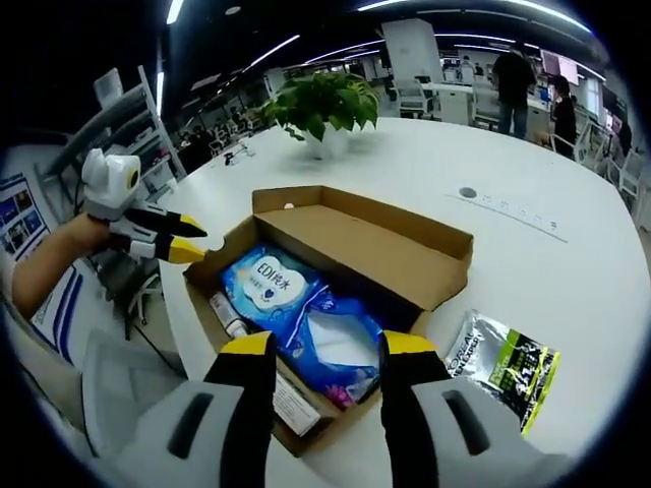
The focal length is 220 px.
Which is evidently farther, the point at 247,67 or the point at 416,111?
the point at 247,67

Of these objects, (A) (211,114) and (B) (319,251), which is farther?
(A) (211,114)

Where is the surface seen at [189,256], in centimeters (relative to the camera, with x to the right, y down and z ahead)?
(-16.4, 2.0, 22.0)

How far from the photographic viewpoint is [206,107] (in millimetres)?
4724

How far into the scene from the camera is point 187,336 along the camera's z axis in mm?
288

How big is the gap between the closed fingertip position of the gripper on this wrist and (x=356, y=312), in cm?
7.2

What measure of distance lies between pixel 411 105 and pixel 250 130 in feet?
13.587

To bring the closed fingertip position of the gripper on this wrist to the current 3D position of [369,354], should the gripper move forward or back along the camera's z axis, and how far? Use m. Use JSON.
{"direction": "forward", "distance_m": 0.053}

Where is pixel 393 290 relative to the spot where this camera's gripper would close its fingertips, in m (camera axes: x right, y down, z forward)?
(0.046, -0.012, 0.047)

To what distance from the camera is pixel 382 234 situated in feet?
1.021

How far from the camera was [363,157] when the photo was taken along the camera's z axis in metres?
0.616

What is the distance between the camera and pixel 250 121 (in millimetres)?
4857

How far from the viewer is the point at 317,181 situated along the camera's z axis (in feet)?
1.850

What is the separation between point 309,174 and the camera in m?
0.611

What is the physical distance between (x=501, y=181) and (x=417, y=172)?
224mm

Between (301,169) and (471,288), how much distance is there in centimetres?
58.9

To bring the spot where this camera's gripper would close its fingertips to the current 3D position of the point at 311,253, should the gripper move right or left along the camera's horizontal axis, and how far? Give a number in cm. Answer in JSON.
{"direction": "left", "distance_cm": 2.8}

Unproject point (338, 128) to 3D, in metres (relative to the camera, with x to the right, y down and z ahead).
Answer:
(0.033, -0.310, 0.538)

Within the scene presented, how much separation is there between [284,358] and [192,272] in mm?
188

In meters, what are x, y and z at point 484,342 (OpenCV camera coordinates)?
(0.182, 0.118, 0.176)

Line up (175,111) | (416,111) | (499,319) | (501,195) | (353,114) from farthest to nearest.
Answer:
(175,111)
(416,111)
(353,114)
(501,195)
(499,319)

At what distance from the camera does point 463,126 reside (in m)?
0.689

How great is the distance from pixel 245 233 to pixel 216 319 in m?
0.145

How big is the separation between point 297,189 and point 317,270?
0.183 m

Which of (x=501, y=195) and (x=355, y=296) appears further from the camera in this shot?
(x=501, y=195)

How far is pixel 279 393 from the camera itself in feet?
0.484

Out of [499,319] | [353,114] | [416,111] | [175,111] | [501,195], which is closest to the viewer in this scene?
[499,319]
